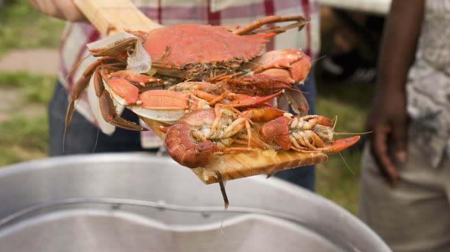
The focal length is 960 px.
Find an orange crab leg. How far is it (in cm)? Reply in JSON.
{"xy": [83, 86], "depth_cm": 100.6}
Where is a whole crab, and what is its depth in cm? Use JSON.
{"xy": [195, 64], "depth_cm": 94.1}
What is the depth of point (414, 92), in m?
1.395
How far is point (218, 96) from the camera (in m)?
0.899
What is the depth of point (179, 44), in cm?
95.7
